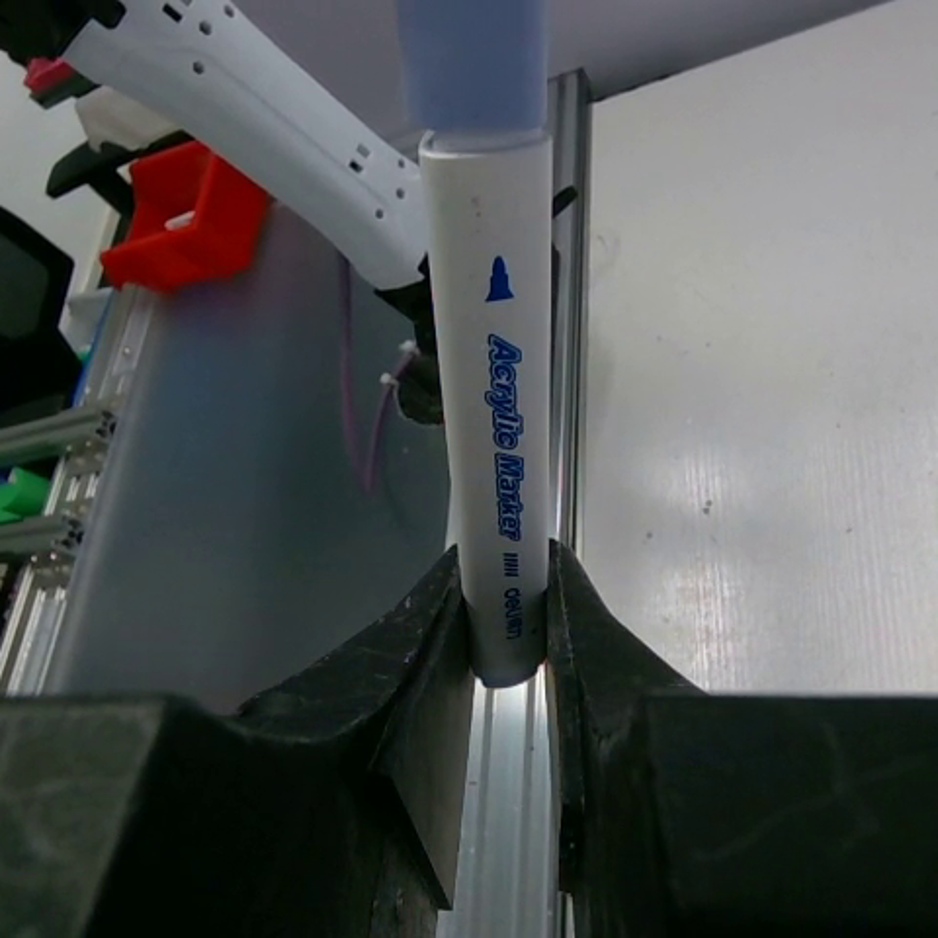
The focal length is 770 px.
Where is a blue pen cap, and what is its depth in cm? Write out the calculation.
Pixel: (473, 53)
Edge pixels: (405, 66), (546, 66)
Span in the image = 546 − 405 = 141 px
Actual span ≈ 1.3 cm
Distance from the camera = focal length × actual span / span in the image = 770 × 1.3 / 141 = 7.1 cm
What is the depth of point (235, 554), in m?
0.64
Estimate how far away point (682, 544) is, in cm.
47.9
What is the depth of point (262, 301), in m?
0.76
